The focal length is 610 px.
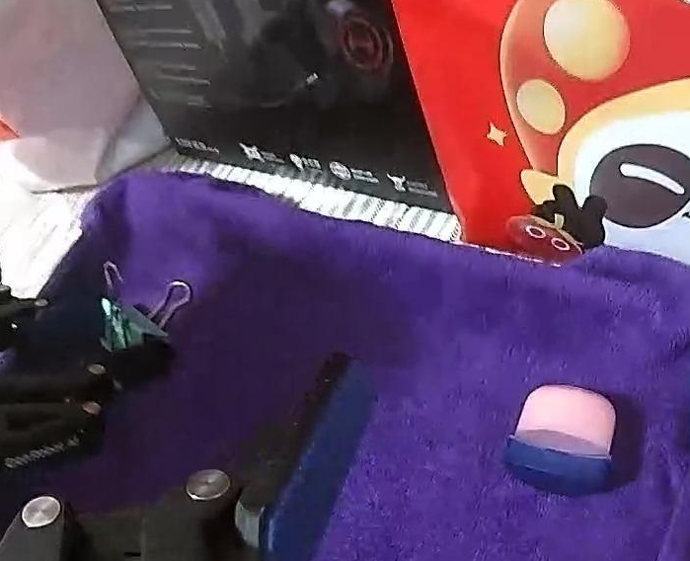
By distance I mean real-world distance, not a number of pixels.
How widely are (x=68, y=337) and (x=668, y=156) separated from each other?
0.936 feet

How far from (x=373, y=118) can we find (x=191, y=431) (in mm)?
163

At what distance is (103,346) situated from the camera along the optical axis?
0.309 metres

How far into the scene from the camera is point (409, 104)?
24.2cm

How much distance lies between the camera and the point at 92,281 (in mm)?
326

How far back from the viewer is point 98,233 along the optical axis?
1.083ft

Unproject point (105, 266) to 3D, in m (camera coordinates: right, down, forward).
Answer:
(-0.140, -0.004, 0.330)

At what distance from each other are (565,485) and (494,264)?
3.39 inches

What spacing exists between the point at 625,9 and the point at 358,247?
0.147 meters

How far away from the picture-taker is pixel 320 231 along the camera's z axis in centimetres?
26.5

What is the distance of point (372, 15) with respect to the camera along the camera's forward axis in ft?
0.697

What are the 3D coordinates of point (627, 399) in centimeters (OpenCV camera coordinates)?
(10.1, 4.6, 20.2)

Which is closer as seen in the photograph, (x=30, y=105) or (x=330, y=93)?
(x=330, y=93)

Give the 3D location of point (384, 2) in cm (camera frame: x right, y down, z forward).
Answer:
(1.0, -10.0, 20.4)

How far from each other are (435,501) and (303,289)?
0.378 ft

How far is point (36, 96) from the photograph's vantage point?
330 millimetres

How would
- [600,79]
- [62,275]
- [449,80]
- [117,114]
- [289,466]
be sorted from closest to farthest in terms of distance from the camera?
[289,466]
[600,79]
[449,80]
[62,275]
[117,114]

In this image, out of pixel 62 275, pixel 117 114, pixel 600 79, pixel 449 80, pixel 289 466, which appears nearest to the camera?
pixel 289 466

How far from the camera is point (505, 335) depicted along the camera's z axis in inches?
9.11

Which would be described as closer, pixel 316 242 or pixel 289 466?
pixel 289 466

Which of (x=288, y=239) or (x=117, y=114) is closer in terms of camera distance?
(x=288, y=239)

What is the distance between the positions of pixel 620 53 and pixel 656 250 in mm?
80

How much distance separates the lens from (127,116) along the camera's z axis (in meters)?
0.381
